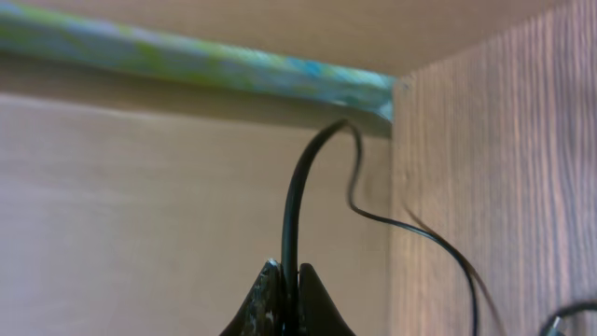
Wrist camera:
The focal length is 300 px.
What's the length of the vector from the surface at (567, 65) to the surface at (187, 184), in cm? 29.4
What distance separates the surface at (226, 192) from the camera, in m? 0.278
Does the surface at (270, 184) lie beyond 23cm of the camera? Yes
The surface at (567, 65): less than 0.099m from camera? No
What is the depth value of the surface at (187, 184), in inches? 10.5
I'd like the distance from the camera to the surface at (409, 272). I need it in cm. 31.8
